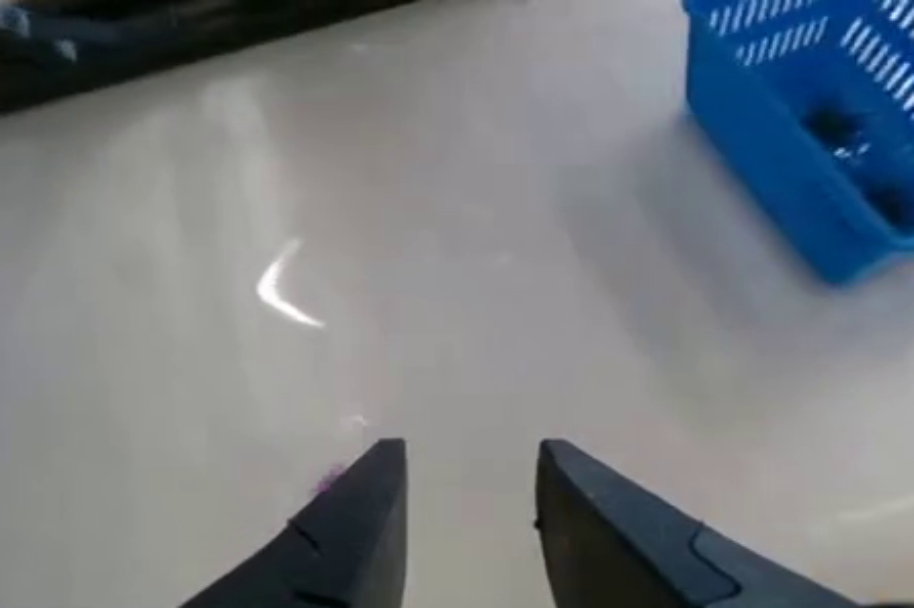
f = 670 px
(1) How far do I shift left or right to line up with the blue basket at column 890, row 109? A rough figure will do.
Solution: right: 9in
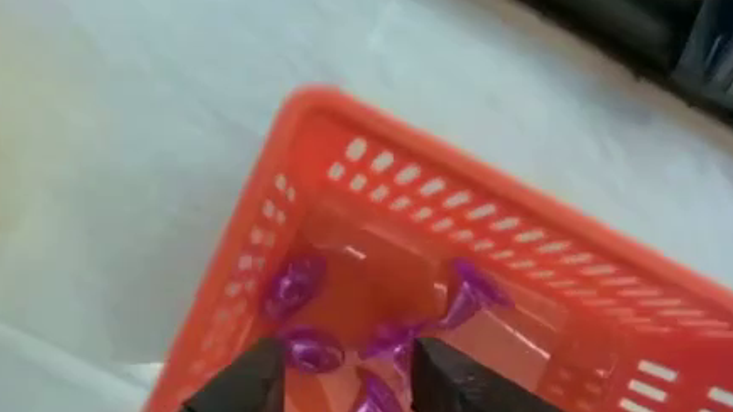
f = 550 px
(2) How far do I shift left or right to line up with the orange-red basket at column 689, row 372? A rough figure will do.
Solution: right: 4in
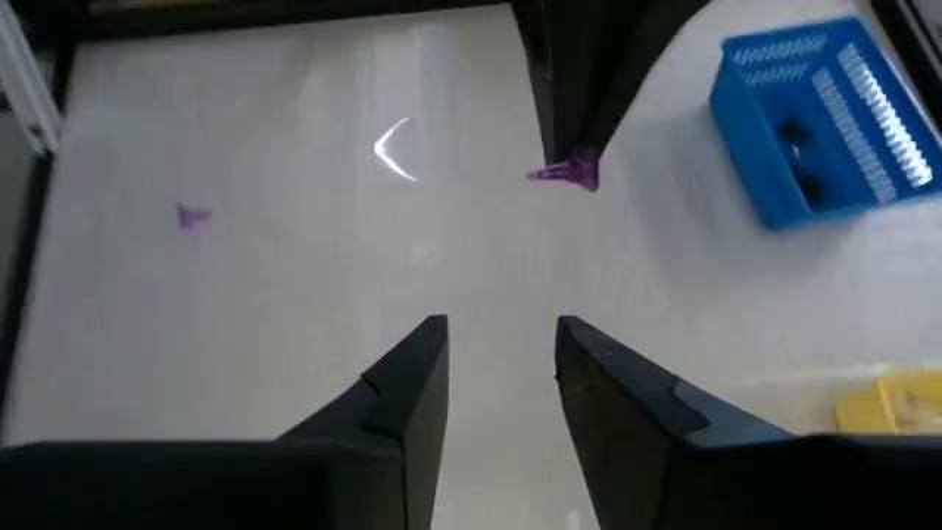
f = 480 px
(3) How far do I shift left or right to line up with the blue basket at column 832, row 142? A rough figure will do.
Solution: right: 11in
